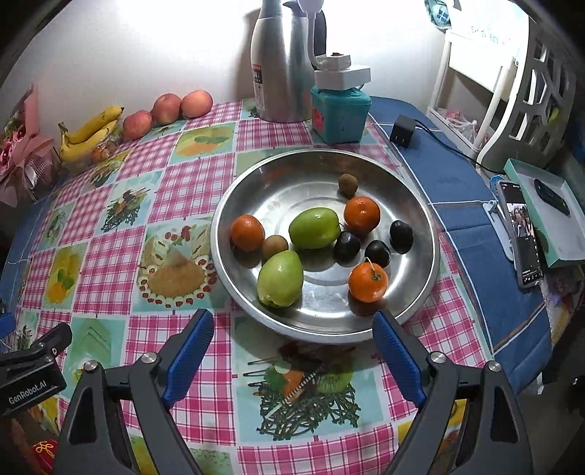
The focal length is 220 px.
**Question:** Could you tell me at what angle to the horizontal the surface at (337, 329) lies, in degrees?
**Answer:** 61

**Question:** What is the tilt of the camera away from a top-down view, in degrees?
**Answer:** 33

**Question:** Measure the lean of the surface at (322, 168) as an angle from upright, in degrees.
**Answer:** 40

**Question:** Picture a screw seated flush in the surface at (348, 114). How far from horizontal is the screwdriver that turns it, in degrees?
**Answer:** 4

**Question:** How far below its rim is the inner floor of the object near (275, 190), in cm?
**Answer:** 3.4

